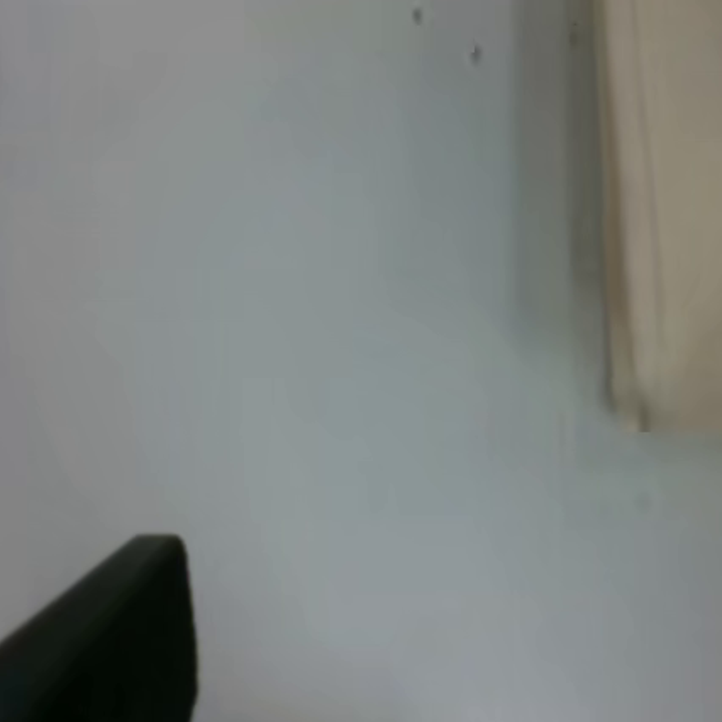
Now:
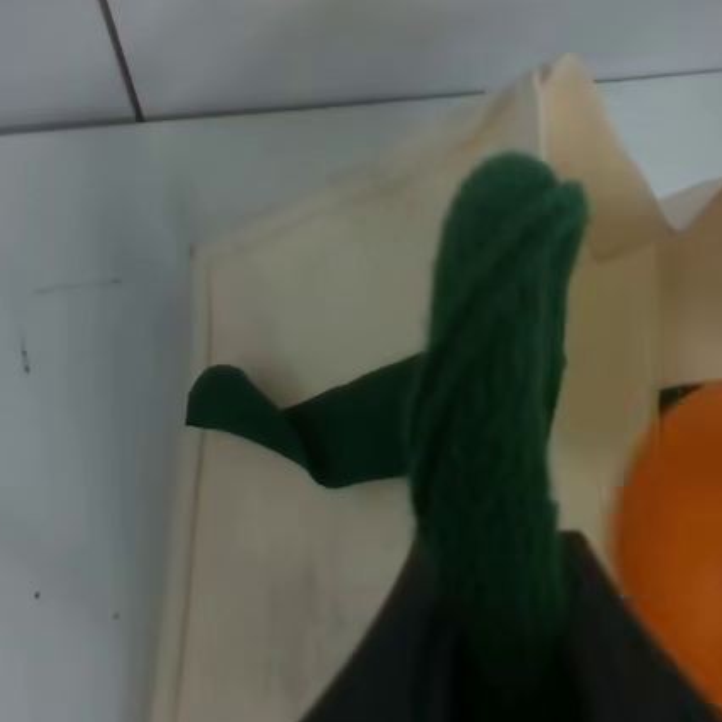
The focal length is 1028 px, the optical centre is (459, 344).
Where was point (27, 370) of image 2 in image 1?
out of view
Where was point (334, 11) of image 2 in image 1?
out of view
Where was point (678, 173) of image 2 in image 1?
out of view
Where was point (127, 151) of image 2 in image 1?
out of view
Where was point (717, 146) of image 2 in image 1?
out of view
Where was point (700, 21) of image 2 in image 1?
out of view
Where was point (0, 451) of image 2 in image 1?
out of view
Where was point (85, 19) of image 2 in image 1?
out of view
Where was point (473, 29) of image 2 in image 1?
out of view
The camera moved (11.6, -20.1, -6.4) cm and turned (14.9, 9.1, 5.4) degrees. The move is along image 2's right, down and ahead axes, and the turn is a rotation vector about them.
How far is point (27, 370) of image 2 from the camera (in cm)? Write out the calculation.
Match in image 1: out of view, so can't triangulate
Depth by eye ≈ 48.4 cm
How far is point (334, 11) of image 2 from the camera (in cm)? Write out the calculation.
Match in image 1: out of view, so can't triangulate
Depth by eye ≈ 46.2 cm
